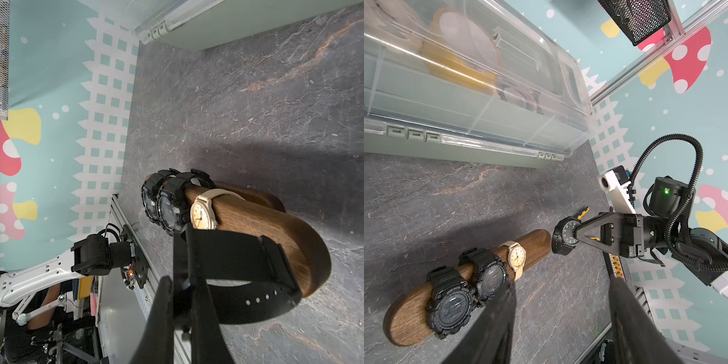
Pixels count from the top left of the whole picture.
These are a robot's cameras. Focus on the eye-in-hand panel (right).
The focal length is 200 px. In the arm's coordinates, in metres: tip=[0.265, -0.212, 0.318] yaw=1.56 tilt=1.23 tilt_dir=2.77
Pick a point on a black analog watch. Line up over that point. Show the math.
Black analog watch: pixel (565, 237)
Spot straight below the gripper: (421, 312)
Error right in the image: about 0.167 m
Error up in the image: about 0.104 m
Image right, in the arm's axes = (cos(yaw), sin(yaw)) = (cos(1.56), sin(1.56)) = (0.011, 1.000)
Image up, in the arm's axes = (-sin(yaw), cos(yaw)) = (-1.000, 0.011)
Move = error right * image right + error up * image up = 0.167 * (0.011, 1.000) + 0.104 * (-1.000, 0.011) = (-0.102, 0.168) m
Goal = tip + move = (0.265, -0.212) + (-0.102, 0.168) = (0.163, -0.044) m
Length of the move = sqrt((-0.102)^2 + 0.168^2) = 0.197 m
Lined up before moving (within 0.02 m)? 0.197 >= 0.02, so no
